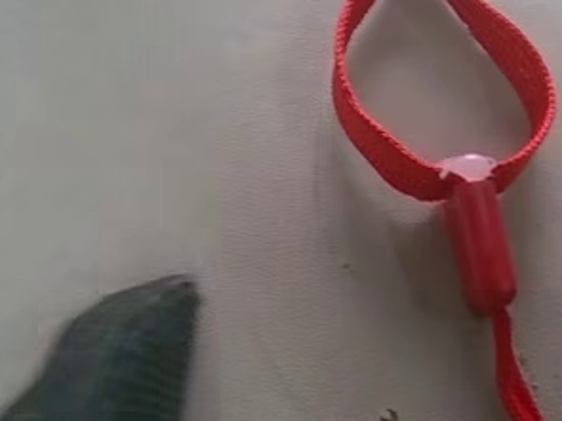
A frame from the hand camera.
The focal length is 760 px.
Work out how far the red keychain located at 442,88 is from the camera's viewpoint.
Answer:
About 11.5 centimetres.
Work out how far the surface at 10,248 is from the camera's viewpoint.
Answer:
About 11.0 centimetres.
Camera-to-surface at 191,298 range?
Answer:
About 10.2 centimetres.
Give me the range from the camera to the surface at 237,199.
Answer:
About 11.0 centimetres.
